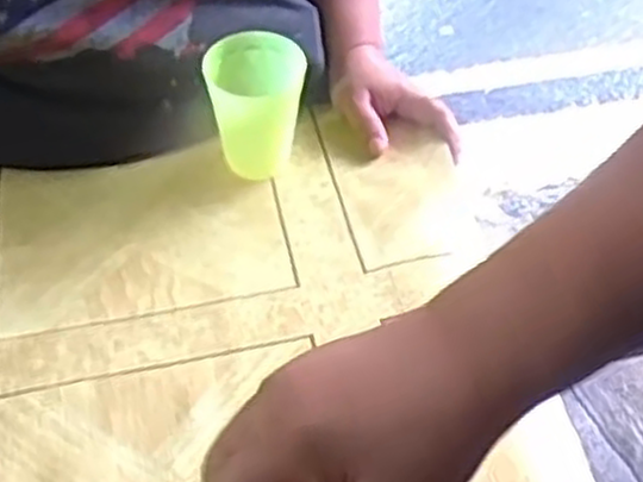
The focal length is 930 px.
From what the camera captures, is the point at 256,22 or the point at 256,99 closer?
the point at 256,99

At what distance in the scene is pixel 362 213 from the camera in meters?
0.687

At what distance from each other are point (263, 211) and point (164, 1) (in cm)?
16.9

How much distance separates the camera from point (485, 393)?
0.353 meters

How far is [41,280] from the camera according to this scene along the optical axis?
0.665 m

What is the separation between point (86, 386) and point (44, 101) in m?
0.219

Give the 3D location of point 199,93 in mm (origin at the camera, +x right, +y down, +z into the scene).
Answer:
(-96, -116, 722)

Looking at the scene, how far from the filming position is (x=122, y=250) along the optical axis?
67.9 centimetres

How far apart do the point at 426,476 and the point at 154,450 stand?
0.818 feet

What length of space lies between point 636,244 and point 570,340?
46 millimetres

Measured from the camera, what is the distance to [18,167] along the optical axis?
2.420ft

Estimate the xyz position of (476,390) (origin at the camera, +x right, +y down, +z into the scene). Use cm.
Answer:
(5.8, 5.6, 35.2)

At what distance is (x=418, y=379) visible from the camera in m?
0.352

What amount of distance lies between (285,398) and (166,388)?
0.238 meters

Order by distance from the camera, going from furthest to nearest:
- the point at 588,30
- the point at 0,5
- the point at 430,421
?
the point at 588,30 > the point at 0,5 > the point at 430,421

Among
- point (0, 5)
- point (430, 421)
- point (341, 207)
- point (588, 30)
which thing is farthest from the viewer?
point (588, 30)

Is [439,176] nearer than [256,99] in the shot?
No

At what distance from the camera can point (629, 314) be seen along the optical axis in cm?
36.4

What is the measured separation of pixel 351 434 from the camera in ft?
1.115

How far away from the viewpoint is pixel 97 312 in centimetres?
63.8

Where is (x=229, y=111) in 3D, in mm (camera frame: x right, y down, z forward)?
(-65, -92, 652)

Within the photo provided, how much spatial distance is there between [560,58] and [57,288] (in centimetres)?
228.4

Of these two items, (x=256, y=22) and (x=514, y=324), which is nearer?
(x=514, y=324)
